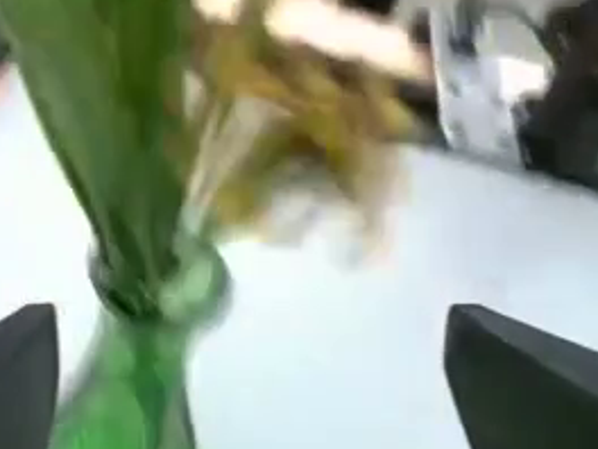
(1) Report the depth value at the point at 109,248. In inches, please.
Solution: The depth is 6.0 inches.
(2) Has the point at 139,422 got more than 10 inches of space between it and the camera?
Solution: No.
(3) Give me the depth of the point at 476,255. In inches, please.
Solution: That's 16.6 inches.
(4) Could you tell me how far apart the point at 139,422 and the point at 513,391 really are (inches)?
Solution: Around 5.5 inches, point to point.
